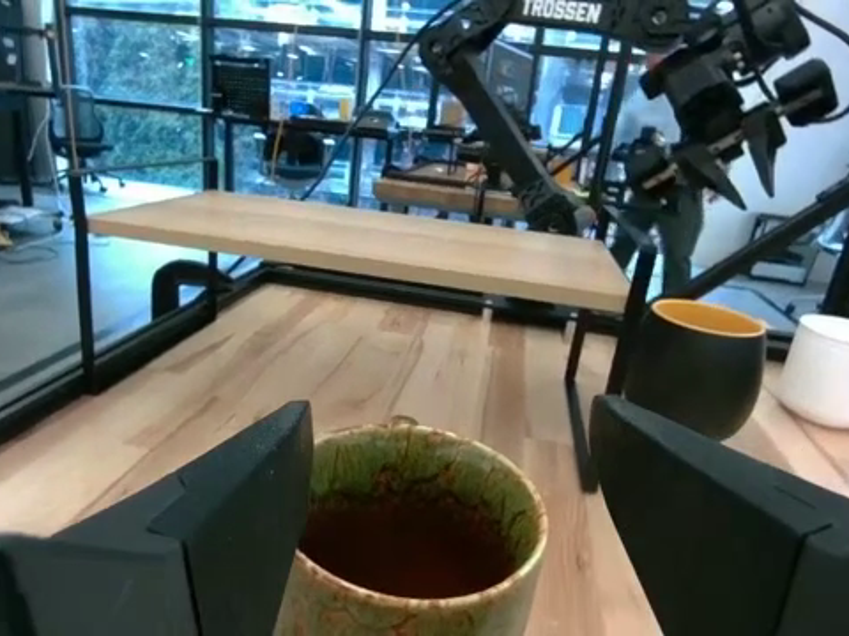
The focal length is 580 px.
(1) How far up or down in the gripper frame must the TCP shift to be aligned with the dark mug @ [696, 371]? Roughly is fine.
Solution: Go 0.13 m down.
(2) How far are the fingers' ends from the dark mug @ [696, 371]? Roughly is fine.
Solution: 0.41 m in a straight line.
